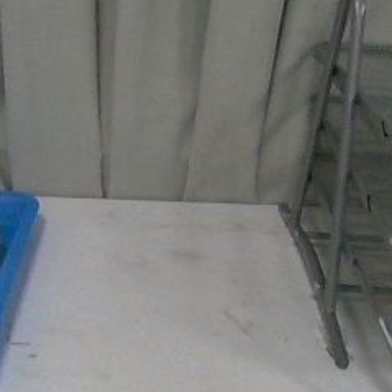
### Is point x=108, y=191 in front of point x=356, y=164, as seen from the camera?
no

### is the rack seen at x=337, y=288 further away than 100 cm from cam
no

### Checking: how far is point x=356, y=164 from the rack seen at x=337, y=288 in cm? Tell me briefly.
Around 10.6 cm.

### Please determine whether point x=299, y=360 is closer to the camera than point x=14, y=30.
yes

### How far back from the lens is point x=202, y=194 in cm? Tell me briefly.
The camera is 75.7 cm from point x=202, y=194.

